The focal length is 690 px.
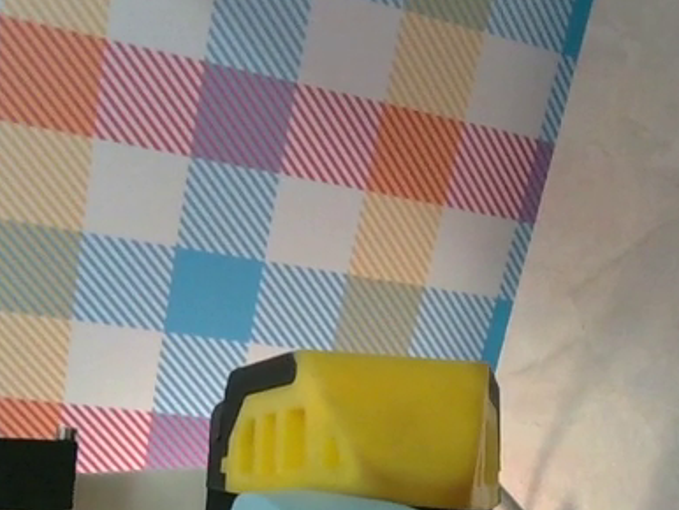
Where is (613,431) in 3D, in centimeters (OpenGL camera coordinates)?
(21.1, -13.6, -52.0)

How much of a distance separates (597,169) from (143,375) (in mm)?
472

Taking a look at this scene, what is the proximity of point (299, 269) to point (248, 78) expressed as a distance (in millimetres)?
190

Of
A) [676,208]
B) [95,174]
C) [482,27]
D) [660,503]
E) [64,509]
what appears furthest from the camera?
[482,27]

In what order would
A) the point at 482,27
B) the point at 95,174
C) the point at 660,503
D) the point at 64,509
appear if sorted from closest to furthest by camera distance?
the point at 64,509 < the point at 660,503 < the point at 95,174 < the point at 482,27

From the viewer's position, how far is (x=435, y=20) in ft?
2.27

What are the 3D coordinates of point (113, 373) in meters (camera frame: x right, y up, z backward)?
(-0.226, -0.119, -0.684)

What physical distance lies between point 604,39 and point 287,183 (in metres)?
0.32

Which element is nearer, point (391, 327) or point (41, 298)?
point (41, 298)

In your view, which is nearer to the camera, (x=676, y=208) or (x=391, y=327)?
(x=676, y=208)

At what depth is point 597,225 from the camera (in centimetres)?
59.0

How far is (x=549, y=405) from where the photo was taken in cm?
60.6

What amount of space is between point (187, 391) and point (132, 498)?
0.406 ft

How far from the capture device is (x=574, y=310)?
0.60 metres

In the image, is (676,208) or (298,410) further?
(676,208)

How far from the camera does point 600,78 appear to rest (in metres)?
0.63

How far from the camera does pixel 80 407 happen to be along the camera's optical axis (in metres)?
0.68

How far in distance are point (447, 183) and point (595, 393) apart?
27.2 centimetres

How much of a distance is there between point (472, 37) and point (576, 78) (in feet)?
0.36

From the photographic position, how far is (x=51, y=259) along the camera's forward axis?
654 millimetres

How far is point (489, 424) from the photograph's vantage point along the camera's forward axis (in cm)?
11.0

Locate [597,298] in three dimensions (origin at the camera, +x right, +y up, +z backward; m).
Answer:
(0.214, -0.036, -0.571)

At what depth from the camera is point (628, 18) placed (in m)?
0.60
